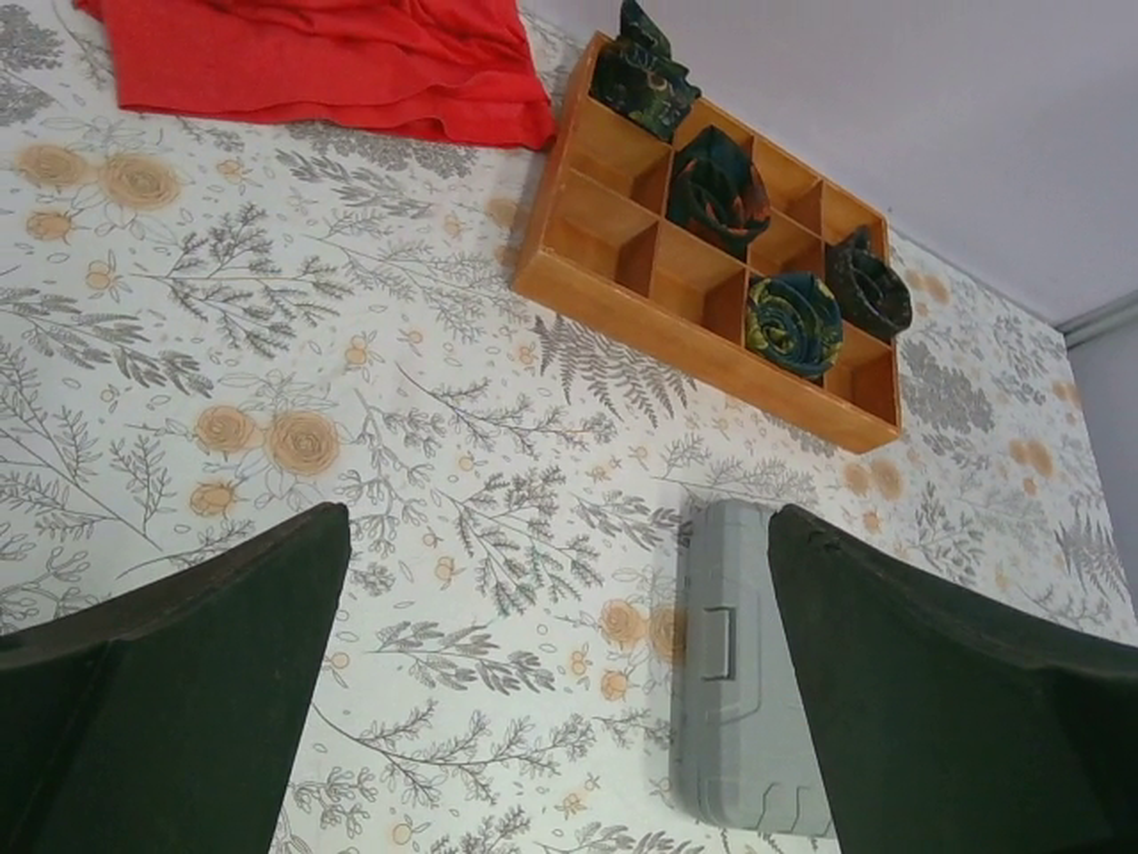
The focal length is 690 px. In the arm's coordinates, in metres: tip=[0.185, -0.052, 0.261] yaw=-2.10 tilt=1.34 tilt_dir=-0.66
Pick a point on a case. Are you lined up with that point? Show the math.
Case: pixel (733, 712)
Spot straight below the gripper: (336, 655)
Offset right in the picture ≈ 0.218 m
Offset up in the picture ≈ -0.026 m
Picture right, in the arm's axes = (cos(yaw), sin(yaw)) = (cos(-2.10), sin(-2.10)) = (-0.505, -0.863)
Picture up, in the arm's axes = (-sin(yaw), cos(yaw)) = (0.863, -0.505)
Move = offset right * picture right + offset up * picture up = 0.218 * (-0.505, -0.863) + (-0.026) * (0.863, -0.505) = (-0.133, -0.175) m
New position = tip + move = (0.185, -0.052) + (-0.133, -0.175) = (0.052, -0.227) m
Distance to move = sqrt((-0.133)^2 + (-0.175)^2) = 0.220 m
Lined up (within 0.02 m)? 0.220 >= 0.02, so no
